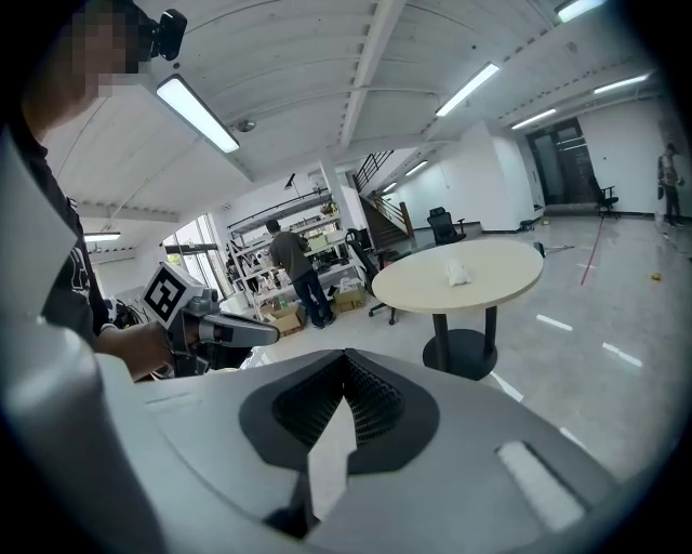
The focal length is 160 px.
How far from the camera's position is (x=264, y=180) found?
8.850 feet

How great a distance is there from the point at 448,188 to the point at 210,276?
9690 mm

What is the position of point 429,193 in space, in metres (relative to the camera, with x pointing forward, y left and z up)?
(5.313, -3.039, 2.912)

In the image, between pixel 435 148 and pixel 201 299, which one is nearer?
pixel 201 299

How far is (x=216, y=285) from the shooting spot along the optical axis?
20.148ft

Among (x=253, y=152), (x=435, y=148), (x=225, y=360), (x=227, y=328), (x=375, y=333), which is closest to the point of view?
(x=227, y=328)

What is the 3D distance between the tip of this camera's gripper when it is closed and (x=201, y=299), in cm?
20.9

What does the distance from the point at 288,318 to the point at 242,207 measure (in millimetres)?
7121

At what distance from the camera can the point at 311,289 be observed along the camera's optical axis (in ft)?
7.35

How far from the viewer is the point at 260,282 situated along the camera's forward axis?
2822mm

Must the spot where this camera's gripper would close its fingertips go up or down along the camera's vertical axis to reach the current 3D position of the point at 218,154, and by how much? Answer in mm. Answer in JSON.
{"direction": "up", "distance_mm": 1565}

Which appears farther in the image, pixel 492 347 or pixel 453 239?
pixel 453 239

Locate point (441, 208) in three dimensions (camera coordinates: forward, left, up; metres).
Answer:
(3.163, -2.068, 1.401)

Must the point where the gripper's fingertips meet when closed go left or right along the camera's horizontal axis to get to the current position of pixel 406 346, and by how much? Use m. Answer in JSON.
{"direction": "right", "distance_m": 0.539}

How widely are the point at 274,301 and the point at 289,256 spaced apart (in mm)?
1219

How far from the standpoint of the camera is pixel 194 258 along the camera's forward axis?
516.1 cm

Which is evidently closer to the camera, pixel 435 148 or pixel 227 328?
pixel 227 328

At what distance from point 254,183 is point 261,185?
0.453 ft

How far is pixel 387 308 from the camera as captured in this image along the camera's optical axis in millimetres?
2111

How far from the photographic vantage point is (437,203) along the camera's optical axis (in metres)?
5.20

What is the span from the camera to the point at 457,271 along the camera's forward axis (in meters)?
0.63

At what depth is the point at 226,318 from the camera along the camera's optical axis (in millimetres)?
181

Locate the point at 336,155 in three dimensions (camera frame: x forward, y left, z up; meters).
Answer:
(2.848, 0.204, 2.325)

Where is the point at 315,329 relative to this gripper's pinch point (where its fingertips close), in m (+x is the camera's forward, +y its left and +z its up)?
(2.122, 0.445, -0.758)

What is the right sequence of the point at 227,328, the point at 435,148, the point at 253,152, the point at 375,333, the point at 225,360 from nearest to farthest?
the point at 227,328 → the point at 225,360 → the point at 375,333 → the point at 253,152 → the point at 435,148

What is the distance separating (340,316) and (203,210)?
339.0cm

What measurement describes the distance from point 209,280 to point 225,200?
5.00 m
